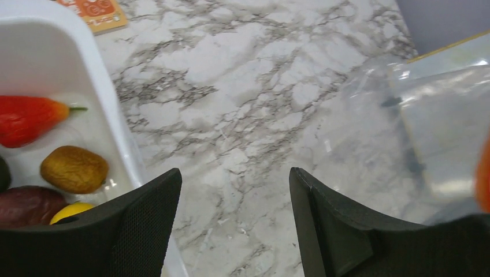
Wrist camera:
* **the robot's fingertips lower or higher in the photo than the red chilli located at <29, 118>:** lower
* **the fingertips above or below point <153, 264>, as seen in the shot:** above
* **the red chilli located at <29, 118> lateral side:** left
